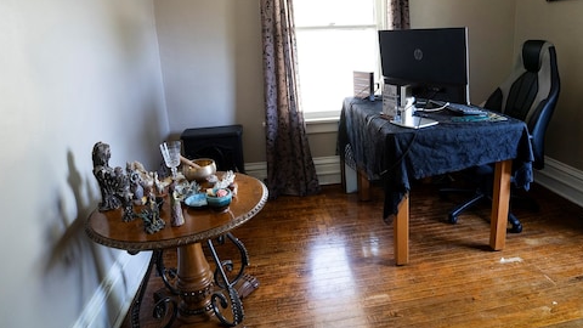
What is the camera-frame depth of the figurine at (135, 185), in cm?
148.1
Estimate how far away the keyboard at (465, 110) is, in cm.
222.5
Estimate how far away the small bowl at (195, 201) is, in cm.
145.0
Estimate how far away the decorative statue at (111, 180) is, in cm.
143.8
